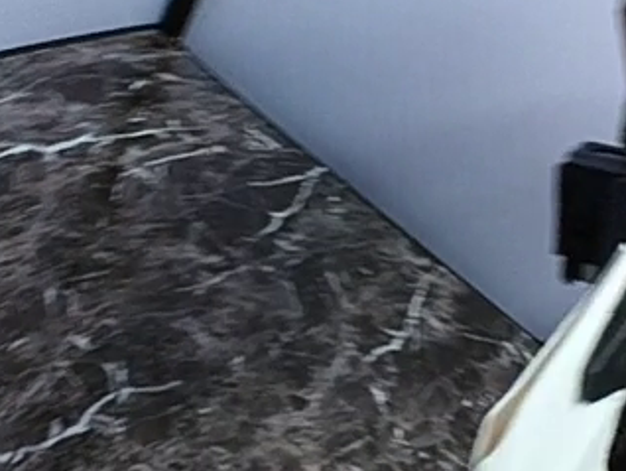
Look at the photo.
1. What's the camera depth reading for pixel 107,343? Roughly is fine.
469 millimetres
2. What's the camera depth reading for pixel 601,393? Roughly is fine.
185 millimetres
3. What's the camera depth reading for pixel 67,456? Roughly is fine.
392 millimetres
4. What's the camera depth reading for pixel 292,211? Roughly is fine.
684 millimetres
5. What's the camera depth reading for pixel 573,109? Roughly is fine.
675 millimetres
